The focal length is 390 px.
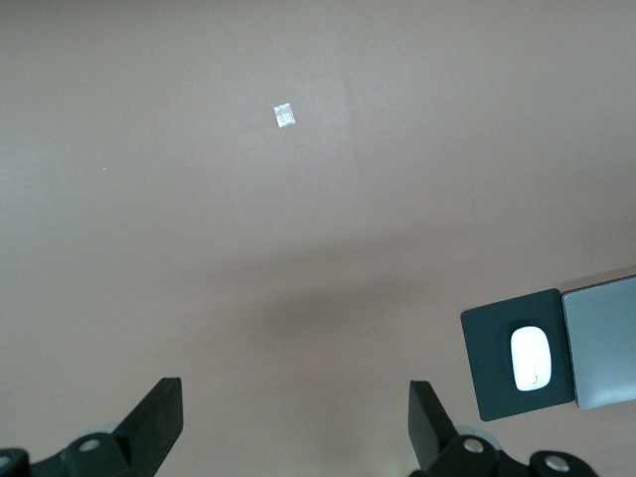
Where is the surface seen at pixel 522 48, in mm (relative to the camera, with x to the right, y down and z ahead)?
(285, -276, 542)

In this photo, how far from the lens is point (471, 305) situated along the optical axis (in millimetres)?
615

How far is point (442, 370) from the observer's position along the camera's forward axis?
2.084ft

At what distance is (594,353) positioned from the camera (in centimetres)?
62.2

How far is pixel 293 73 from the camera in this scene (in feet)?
1.793

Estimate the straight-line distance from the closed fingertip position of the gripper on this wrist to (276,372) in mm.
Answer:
497

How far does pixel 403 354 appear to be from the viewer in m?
0.630

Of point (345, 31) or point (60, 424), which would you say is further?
point (60, 424)

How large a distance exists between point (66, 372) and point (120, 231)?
26.2 cm

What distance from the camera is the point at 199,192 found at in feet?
1.896

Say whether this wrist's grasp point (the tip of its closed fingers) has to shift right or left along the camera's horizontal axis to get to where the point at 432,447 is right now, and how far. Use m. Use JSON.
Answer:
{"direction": "right", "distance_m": 0.045}

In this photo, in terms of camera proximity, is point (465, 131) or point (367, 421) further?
point (367, 421)

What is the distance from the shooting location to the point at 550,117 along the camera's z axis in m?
0.560

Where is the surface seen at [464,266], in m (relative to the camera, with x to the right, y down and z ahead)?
(0.225, 0.038, 0.602)

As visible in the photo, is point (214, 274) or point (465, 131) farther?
point (214, 274)

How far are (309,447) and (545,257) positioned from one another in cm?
50.1

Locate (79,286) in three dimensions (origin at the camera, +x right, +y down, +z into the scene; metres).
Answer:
(-0.383, 0.069, 0.604)

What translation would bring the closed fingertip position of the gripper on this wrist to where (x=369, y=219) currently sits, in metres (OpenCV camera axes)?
(0.083, -0.098, 0.423)

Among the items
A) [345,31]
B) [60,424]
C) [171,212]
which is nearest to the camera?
[345,31]

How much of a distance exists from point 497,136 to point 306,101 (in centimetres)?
28.5

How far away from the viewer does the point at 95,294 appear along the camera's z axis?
0.607 m

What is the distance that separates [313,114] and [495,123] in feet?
0.876

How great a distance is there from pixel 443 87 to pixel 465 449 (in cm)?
54.7

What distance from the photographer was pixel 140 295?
607 mm

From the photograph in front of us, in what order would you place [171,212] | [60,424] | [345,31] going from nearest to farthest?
[345,31]
[171,212]
[60,424]

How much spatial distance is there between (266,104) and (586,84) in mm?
464

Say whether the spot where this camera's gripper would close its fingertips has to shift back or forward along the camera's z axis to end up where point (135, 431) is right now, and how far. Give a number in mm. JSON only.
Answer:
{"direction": "back", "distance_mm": 50}
